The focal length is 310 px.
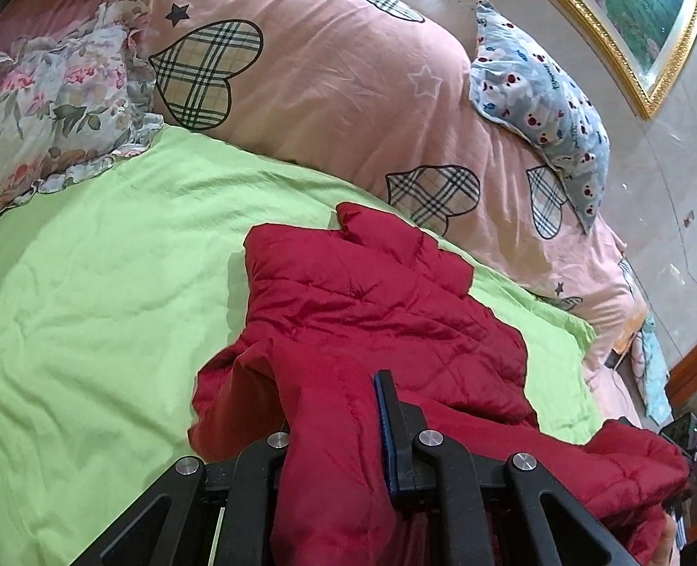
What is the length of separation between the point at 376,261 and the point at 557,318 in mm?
726

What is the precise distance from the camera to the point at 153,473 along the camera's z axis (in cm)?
17.1

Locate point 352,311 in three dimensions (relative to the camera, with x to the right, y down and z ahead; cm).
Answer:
(0.4, 2.8, 30.4)

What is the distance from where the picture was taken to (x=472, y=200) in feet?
1.86

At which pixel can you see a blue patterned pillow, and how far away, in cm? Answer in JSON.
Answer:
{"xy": [542, 112], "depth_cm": 46.6}

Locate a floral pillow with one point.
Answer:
[40,112]

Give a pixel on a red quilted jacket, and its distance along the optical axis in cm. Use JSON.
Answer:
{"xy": [373, 311], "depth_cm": 31.4}

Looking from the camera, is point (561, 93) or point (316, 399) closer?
point (316, 399)

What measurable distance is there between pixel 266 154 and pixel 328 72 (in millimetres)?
180

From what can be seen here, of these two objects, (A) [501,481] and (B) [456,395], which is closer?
(A) [501,481]

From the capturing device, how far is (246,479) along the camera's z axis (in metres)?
0.06

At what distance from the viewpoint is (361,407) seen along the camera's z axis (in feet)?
0.30

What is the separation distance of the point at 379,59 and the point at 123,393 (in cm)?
53.8

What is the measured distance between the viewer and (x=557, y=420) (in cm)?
47.4

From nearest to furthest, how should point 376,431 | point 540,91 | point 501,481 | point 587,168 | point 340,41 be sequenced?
1. point 501,481
2. point 376,431
3. point 340,41
4. point 540,91
5. point 587,168

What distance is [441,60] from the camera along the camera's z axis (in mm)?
400

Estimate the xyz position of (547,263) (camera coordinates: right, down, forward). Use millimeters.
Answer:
(520, -59, 685)

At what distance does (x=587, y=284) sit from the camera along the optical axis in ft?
2.44

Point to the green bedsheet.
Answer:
(75, 311)

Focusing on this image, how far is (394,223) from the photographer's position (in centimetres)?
48.0

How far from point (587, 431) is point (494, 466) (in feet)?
2.47
